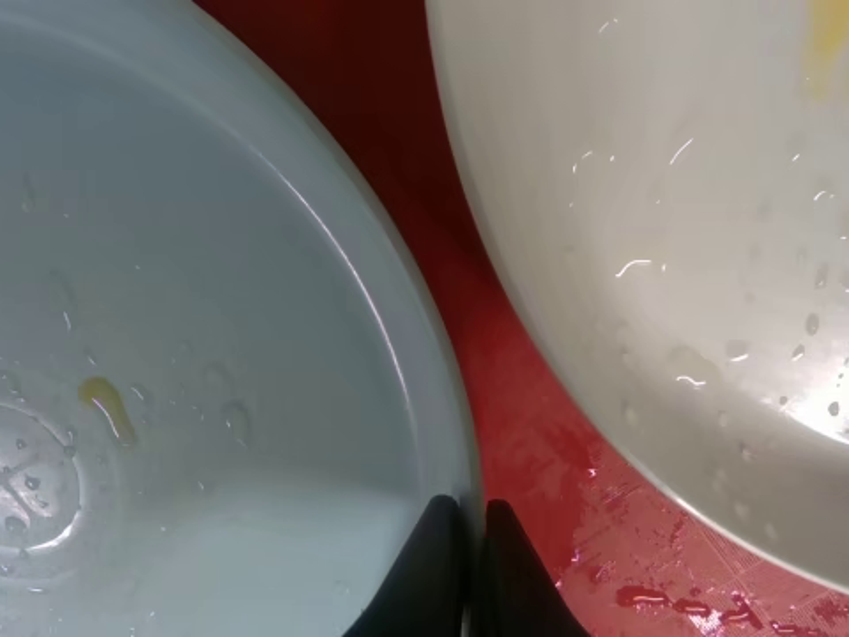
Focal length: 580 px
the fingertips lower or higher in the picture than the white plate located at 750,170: Lower.
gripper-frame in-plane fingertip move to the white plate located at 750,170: Right: 4 cm, up: 6 cm.
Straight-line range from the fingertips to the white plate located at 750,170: 7 cm.
